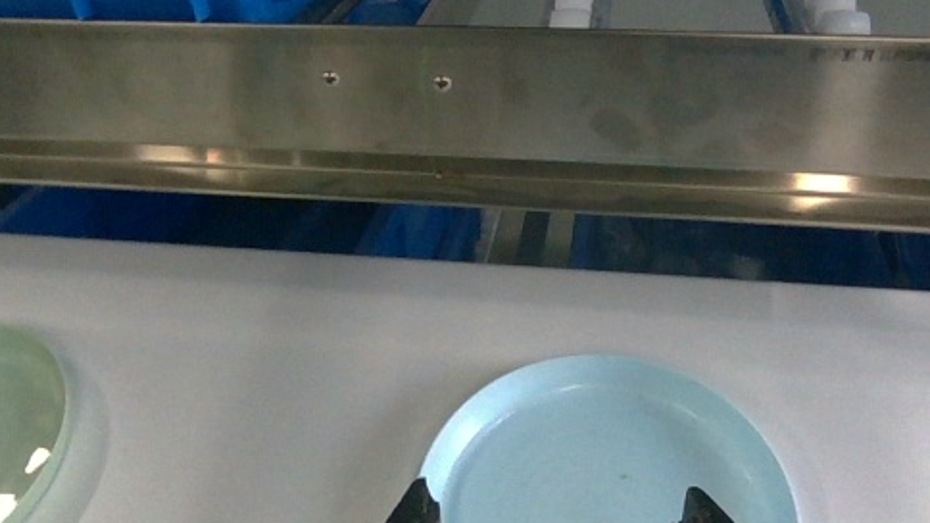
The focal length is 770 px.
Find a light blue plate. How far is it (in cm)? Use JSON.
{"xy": [562, 472], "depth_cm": 40.3}
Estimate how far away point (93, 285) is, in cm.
52.7
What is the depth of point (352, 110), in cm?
40.0
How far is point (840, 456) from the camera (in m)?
0.407
